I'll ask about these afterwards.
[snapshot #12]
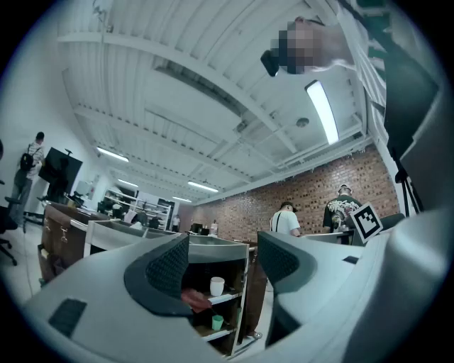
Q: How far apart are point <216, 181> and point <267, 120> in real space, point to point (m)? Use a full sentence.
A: Taking depth into account, point <216, 181> and point <267, 120> are 3.28 meters apart.
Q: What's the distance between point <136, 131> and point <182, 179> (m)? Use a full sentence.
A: The straight-line distance between point <136, 131> and point <182, 179> is 2.60 meters.
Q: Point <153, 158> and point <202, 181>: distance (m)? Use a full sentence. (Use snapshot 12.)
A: Between point <153, 158> and point <202, 181>, the distance is 2.14 meters.
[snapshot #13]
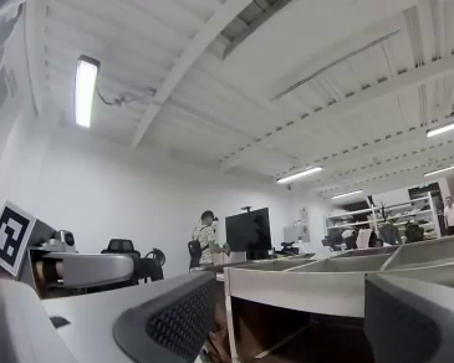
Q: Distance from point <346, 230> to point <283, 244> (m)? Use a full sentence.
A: distance from point <283, 244> to point <346, 230> is roughly 1.90 meters
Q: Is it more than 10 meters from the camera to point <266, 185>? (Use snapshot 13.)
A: no
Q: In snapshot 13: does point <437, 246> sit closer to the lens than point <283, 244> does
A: yes
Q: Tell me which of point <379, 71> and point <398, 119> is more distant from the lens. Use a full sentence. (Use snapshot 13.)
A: Ranking point <379, 71> and point <398, 119> by depth, the farther comes out as point <398, 119>.
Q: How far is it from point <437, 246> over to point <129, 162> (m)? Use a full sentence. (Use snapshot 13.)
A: Point <129, 162> lies at a distance from point <437, 246> of about 3.93 meters.
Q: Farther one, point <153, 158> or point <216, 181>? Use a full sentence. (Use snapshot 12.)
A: Of point <153, 158> and point <216, 181>, the one with the larger depth is point <216, 181>.
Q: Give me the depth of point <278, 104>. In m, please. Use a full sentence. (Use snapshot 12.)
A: Point <278, 104> lies at roughly 1.46 meters from the camera.
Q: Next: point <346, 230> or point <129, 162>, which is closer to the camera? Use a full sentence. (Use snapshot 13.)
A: Of point <346, 230> and point <129, 162>, the camera is closer to point <129, 162>.
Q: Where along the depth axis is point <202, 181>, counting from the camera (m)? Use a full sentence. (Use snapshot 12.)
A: The camera is separated from point <202, 181> by 4.58 meters.
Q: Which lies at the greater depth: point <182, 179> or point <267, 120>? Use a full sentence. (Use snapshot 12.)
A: Of point <182, 179> and point <267, 120>, the one with the larger depth is point <182, 179>.
